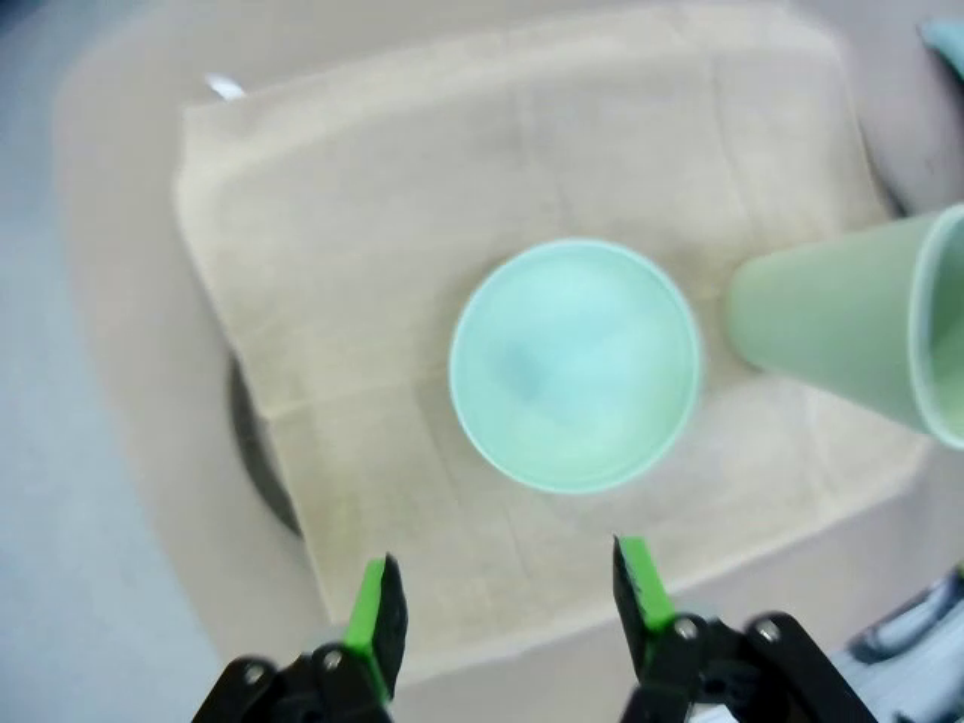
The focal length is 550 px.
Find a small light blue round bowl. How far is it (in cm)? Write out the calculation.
Pixel: (577, 365)
Edge pixels: (484, 457), (665, 276)
Span in pixels = √((665 - 484)² + (457 - 276)²) = 256 px
True span ≈ 13.9 cm
Distance from the camera = focal length · true span / span in pixels = 550 · 13.9 / 256 = 29.9 cm
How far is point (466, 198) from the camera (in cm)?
29.2
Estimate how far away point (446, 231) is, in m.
0.292
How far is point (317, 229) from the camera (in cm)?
28.4
